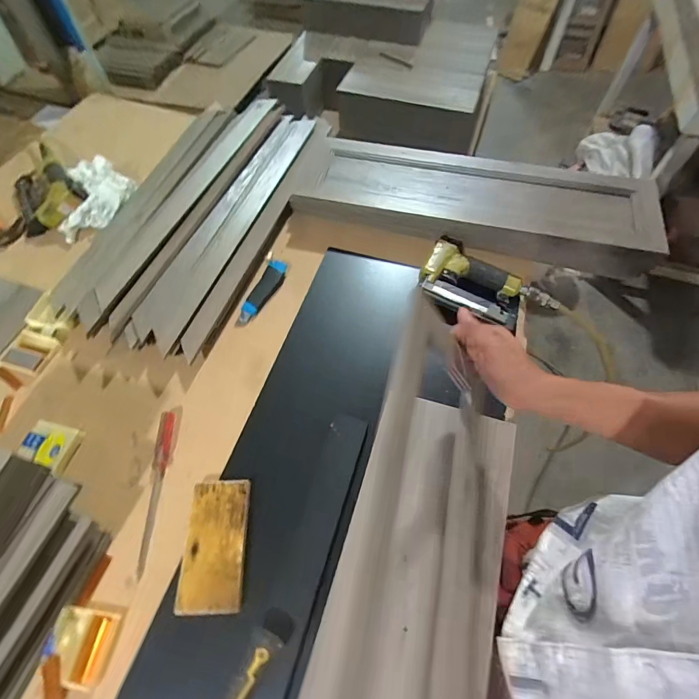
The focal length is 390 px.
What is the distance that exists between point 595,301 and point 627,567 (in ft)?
6.066

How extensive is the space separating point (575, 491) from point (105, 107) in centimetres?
173.7

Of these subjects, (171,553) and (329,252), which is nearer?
(171,553)

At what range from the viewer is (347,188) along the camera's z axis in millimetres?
779

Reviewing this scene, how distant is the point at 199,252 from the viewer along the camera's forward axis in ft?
2.314

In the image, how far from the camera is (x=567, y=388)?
0.429 m

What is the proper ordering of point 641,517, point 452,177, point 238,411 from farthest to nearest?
1. point 452,177
2. point 238,411
3. point 641,517

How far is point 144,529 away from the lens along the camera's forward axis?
1.752ft

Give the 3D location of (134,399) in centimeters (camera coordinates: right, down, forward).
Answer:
(-34.4, 7.9, 62.9)

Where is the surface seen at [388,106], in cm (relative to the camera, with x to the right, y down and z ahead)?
(21.2, -134.1, 216.4)

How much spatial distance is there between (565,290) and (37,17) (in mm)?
2608

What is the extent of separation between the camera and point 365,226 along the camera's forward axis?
84.0cm

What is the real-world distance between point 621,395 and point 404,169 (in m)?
0.602

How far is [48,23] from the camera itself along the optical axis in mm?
1691

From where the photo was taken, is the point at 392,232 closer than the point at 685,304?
Yes

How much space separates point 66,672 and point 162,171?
0.820m

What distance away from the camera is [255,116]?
0.892m

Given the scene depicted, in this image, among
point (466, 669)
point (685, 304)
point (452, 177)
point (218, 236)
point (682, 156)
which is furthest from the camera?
point (685, 304)

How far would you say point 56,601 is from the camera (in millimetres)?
498

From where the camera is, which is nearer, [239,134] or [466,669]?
[466,669]

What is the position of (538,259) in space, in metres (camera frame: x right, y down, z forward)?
(0.361, -0.172, 0.747)

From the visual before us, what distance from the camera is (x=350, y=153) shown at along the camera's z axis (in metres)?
0.857

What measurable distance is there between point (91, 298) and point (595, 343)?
2065 mm
